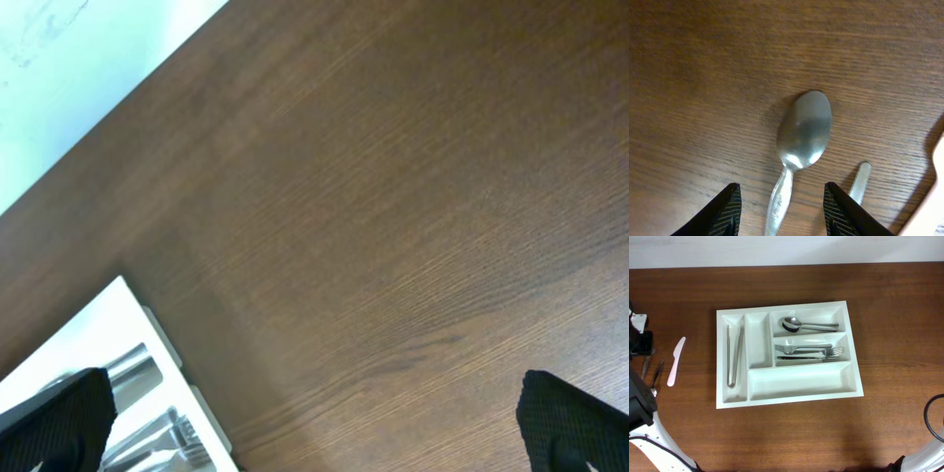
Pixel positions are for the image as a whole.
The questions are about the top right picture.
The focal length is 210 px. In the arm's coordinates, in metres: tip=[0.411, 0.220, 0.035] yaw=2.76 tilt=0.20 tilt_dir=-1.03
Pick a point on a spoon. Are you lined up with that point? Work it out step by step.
Spoon: pixel (802, 131)
Going straight down, the gripper lands at: (791, 157)
Error right in the picture ≈ 0.006 m
Error up in the picture ≈ 0.017 m
Picture right, in the arm's axes = (cos(yaw), sin(yaw)) = (cos(2.76), sin(2.76)) = (-0.928, 0.372)
Picture up, in the arm's axes = (-sin(yaw), cos(yaw)) = (-0.372, -0.928)
Move = error right · picture right + error up · picture up = 0.006 · (-0.928, 0.372) + 0.017 · (-0.372, -0.928) = (-0.012, -0.014) m
Target = tip + move = (0.411, 0.220) + (-0.012, -0.014) = (0.399, 0.206) m
Distance to move = √((-0.012)² + (-0.014)²) = 0.018 m
Lined up (within 0.02 m)? 0.018 < 0.02, so yes
